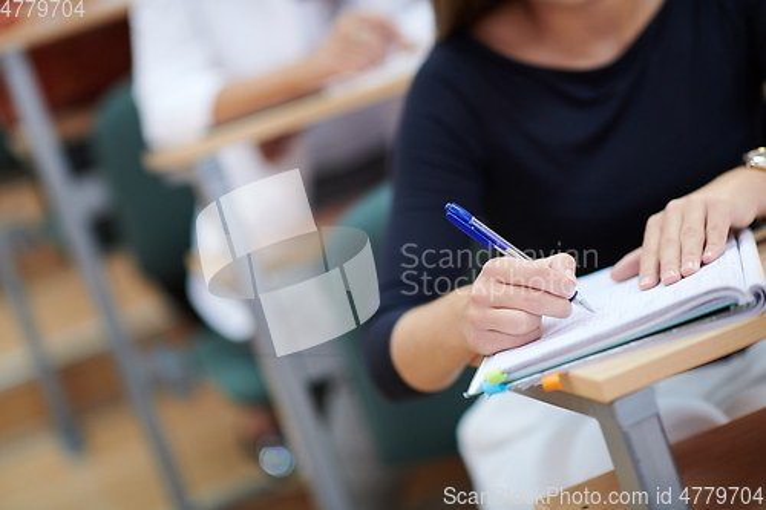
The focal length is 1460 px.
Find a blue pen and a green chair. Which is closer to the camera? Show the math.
Blue pen: at (494, 241), depth ≈ 112.1 cm
Green chair: at (163, 236), depth ≈ 274.4 cm
Compare the depths: 112.1 < 274.4
Answer: blue pen
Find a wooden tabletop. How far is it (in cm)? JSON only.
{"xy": [276, 121], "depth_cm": 189.4}
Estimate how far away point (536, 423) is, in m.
1.437
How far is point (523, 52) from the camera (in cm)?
145.8
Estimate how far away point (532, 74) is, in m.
1.449
